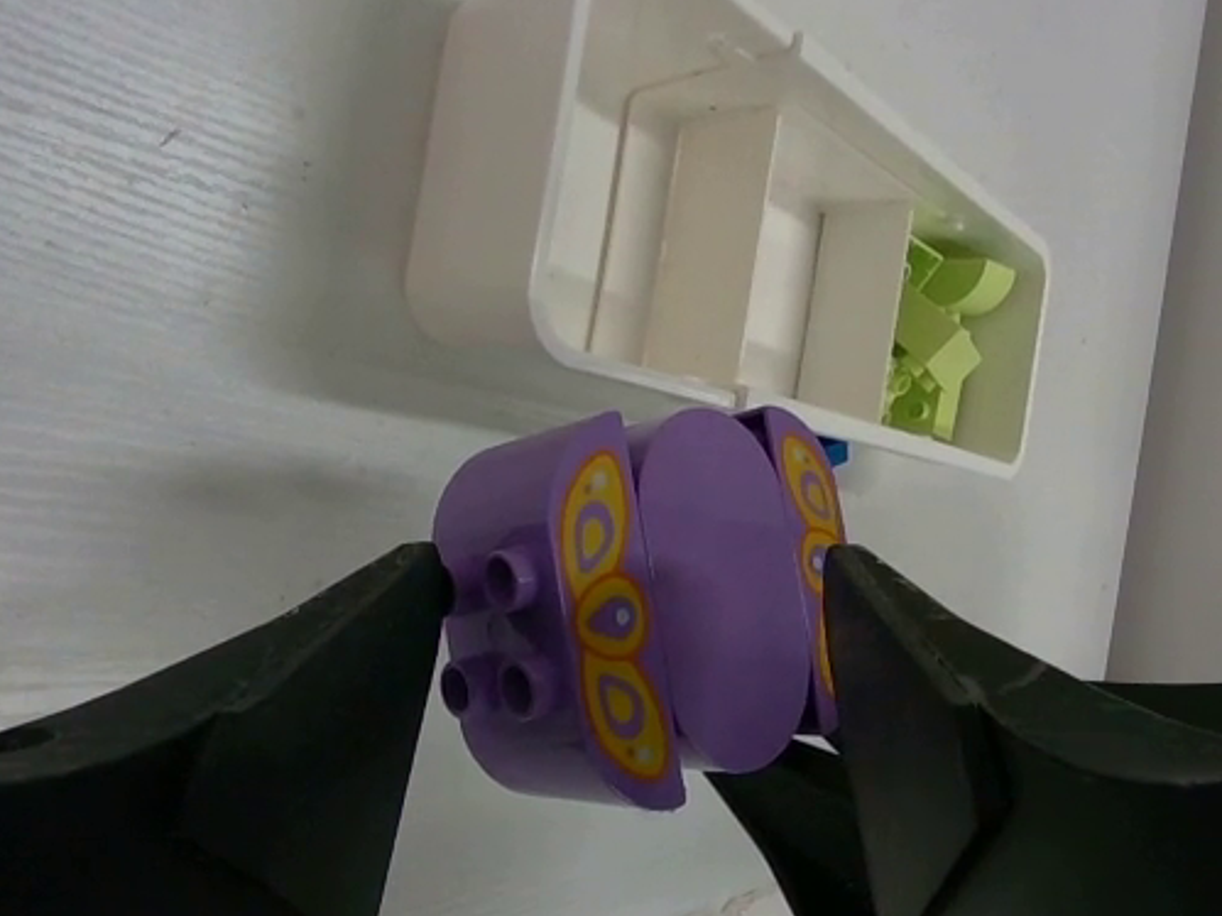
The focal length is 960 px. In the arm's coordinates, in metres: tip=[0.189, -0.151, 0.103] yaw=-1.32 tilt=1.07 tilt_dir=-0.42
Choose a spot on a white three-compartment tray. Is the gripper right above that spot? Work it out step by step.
White three-compartment tray: at (669, 202)
Going straight down, the gripper lands at: (643, 563)
Error right in the picture ≈ 0.119 m
Error up in the picture ≈ 0.075 m
Picture right, in the arm's axes = (cos(yaw), sin(yaw)) = (cos(-1.32), sin(-1.32)) = (0.248, -0.969)
Picture up, in the arm's axes = (-sin(yaw), cos(yaw)) = (0.969, 0.248)
Move = error right · picture right + error up · picture up = 0.119 · (0.248, -0.969) + 0.075 · (0.969, 0.248) = (0.102, -0.097) m
Target = tip + move = (0.189, -0.151) + (0.102, -0.097) = (0.291, -0.248) m
Distance to move = √(0.102² + (-0.097)²) = 0.141 m
Lined up (within 0.02 m)? 0.141 ≥ 0.02, so no
